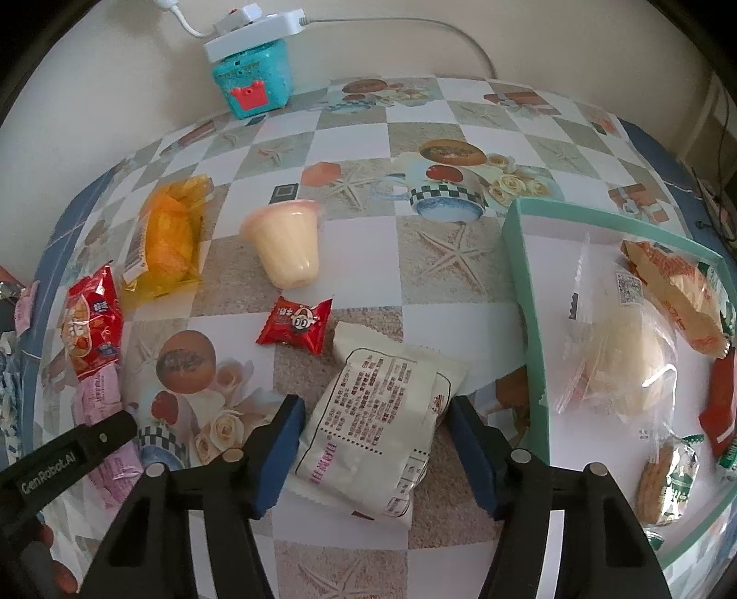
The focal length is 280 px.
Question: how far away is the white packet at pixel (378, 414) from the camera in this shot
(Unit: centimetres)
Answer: Maybe 10.7 cm.

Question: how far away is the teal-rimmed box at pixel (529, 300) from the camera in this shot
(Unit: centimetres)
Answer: Roughly 11.2 cm.

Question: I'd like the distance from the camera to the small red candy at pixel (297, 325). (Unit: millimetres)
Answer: Looks like 128 mm.

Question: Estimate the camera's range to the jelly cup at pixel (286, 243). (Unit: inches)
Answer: I'd say 5.2 in.

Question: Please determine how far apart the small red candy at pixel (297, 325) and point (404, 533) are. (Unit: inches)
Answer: It comes to 4.3 in.

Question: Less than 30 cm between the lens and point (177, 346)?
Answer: yes

